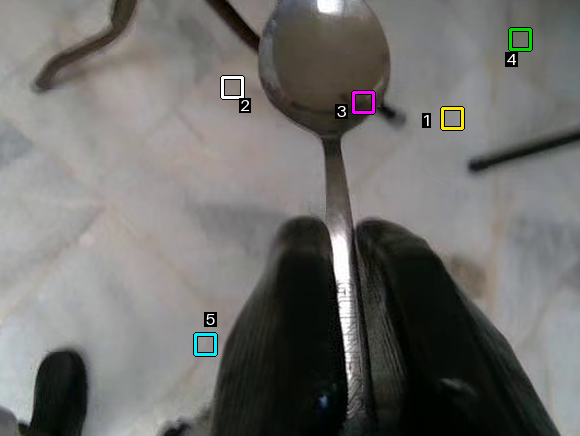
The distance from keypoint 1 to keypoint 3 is 73.0 cm.
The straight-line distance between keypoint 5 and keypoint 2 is 41.7 cm.
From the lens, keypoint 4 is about 84.3 cm away.
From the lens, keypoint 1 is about 78.4 cm away.
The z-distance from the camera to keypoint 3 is 12.1 cm.
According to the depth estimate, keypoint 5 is 62.8 cm from the camera.
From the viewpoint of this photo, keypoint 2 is 74.1 cm away.
